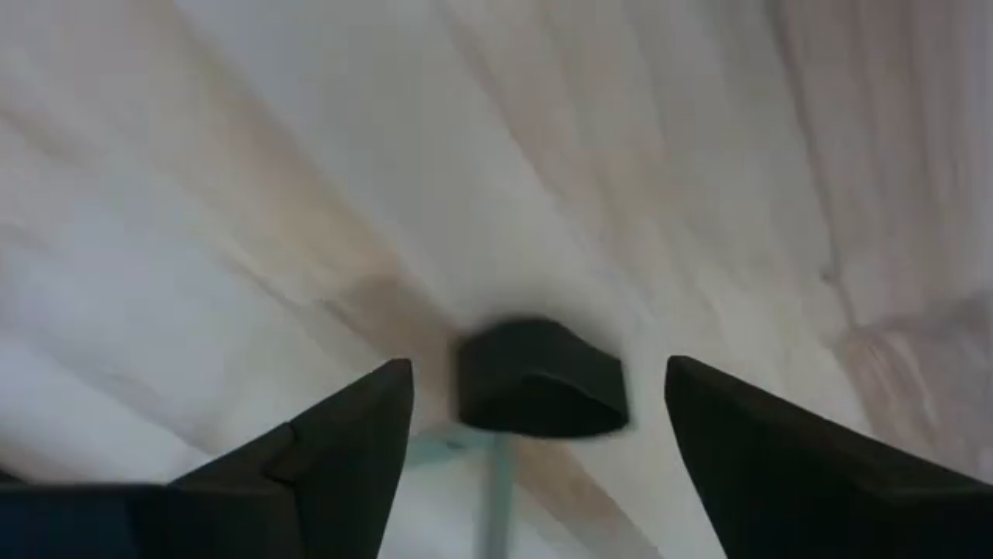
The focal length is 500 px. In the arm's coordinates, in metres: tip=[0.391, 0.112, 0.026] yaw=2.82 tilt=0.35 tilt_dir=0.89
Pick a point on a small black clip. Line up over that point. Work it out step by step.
Small black clip: at (540, 381)
Going straight down, the gripper lands at: (554, 272)
Gap right in the image ≈ -0.002 m
Gap up in the image ≈ -0.024 m
Image right, in the arm's axes = (cos(yaw), sin(yaw)) = (cos(2.82), sin(2.82)) = (-0.949, 0.316)
Image up, in the arm's axes = (-sin(yaw), cos(yaw)) = (-0.316, -0.949)
Move = gap right × image right + gap up × image up = -0.002 × (-0.949, 0.316) + (-0.024) × (-0.316, -0.949) = (0.009, 0.022) m
New position = tip + move = (0.391, 0.112) + (0.009, 0.022) = (0.400, 0.134) m
Length of the move = √(0.009² + 0.022²) = 0.024 m
Lined up already (within 0.02 m)? 0.024 ≥ 0.02, so no
